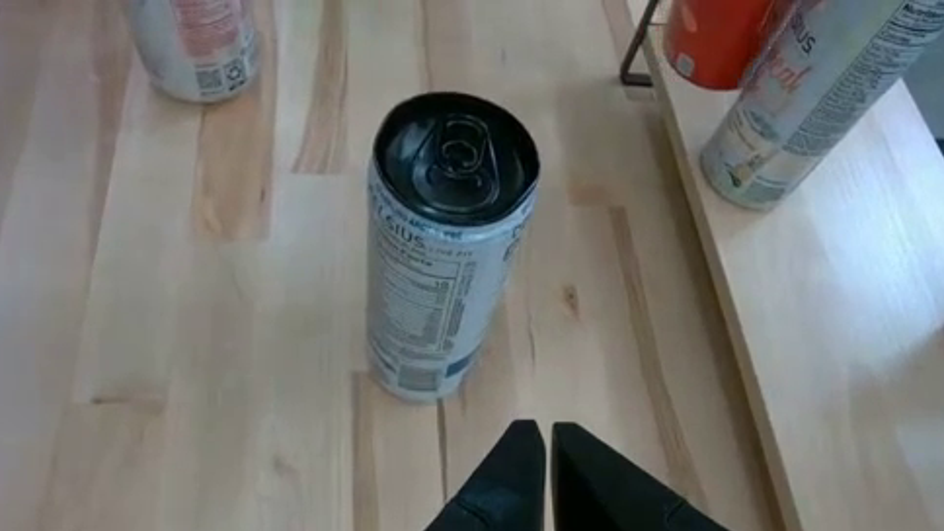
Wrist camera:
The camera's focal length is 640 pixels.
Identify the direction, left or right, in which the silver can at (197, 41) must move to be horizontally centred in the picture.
right
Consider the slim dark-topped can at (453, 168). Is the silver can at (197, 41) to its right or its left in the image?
left
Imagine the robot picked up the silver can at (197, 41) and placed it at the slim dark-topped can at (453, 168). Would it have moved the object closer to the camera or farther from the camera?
closer
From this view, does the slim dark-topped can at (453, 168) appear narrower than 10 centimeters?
yep
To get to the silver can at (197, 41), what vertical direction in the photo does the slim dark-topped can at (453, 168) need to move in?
up
